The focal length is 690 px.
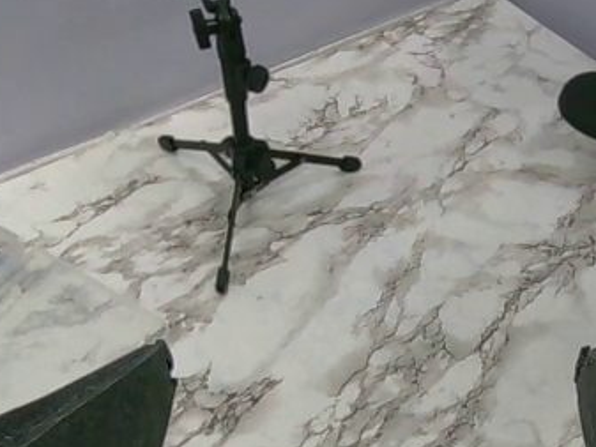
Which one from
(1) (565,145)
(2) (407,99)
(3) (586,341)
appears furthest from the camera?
(2) (407,99)

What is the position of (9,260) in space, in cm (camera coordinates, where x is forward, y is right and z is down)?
(61.4, -23.6, 3.2)

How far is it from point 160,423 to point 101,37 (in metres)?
0.593

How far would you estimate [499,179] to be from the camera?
69.2 centimetres

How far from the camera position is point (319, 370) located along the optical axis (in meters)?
0.553

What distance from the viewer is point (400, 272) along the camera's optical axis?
61.5 cm

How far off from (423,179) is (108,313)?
1.052ft

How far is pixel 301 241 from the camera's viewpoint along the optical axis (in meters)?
0.642

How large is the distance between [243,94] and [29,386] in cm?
28.0

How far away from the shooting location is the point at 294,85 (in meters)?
0.791

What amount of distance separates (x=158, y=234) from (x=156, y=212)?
2.7cm

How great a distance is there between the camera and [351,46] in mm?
839

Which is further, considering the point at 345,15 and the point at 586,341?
the point at 345,15

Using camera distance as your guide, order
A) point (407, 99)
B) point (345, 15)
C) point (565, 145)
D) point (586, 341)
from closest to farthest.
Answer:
point (586, 341)
point (565, 145)
point (407, 99)
point (345, 15)

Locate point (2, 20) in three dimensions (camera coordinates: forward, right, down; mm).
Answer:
(622, -239, -165)

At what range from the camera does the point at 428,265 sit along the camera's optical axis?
620 millimetres

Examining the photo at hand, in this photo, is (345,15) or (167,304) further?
(345,15)

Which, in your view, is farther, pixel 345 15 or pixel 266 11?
pixel 345 15

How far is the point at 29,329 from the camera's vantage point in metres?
0.587

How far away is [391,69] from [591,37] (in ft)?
0.908

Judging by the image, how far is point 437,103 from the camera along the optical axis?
0.771 meters

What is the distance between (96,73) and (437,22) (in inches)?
16.57

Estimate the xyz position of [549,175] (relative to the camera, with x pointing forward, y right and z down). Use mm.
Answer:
(695, 260, -51)
